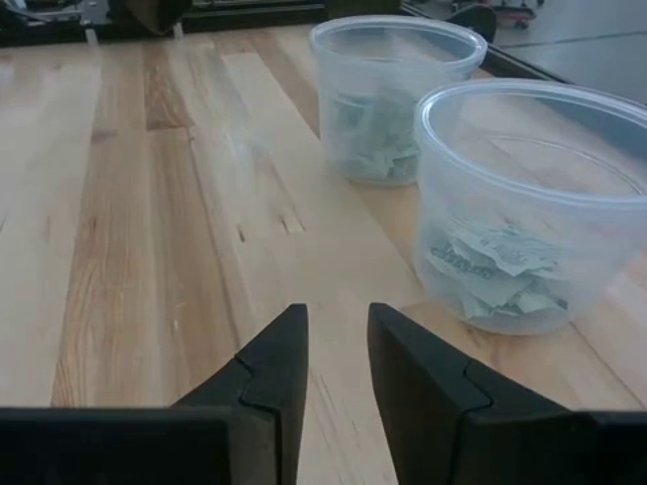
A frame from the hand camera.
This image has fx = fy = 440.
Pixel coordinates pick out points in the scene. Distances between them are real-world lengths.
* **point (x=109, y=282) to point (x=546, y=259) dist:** 8.0 inches
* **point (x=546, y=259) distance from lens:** 6.7 inches
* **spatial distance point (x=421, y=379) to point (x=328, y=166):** 10.4 inches
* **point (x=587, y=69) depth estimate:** 118.0 inches
